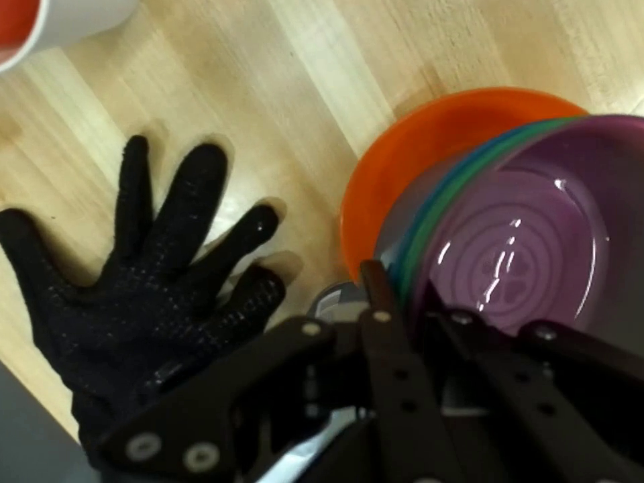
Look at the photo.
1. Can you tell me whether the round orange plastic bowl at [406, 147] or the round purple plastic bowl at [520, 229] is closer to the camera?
round purple plastic bowl
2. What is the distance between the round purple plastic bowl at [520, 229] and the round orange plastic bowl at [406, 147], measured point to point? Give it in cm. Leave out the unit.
6.3
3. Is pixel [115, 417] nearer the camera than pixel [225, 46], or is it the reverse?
pixel [225, 46]
